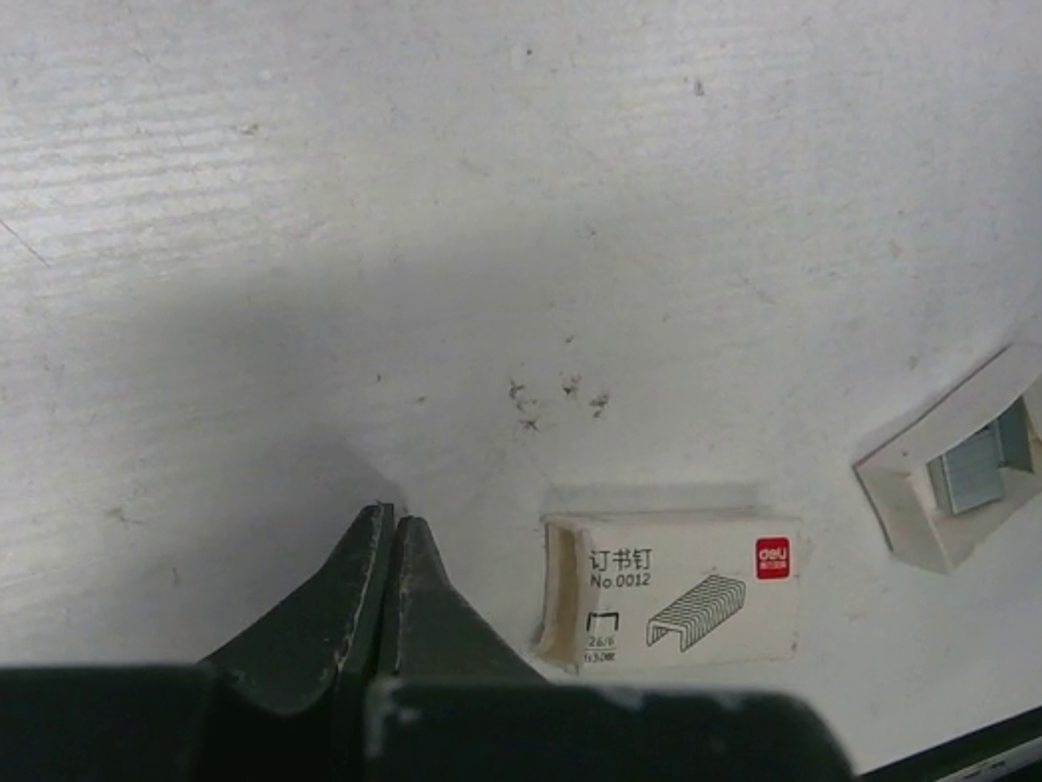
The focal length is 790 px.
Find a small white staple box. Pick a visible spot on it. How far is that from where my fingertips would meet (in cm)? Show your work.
Where the fingertips would meet: pixel (395, 531), depth ≈ 14.9 cm
Small white staple box: pixel (685, 589), depth ≈ 15.5 cm
Forward = object depth - fingertip depth = 15.5 - 14.9 = 0.6 cm
Right of the fingertips ≈ 5.7 cm
Down from the fingertips ≈ 1.2 cm
Total distance = sqrt(forward^2 + right^2 + down^2) = sqrt(0.6^2 + 5.7^2 + 1.2^2) = 5.9 cm
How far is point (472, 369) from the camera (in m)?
0.153
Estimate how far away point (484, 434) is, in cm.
15.6
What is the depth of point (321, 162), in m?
0.138
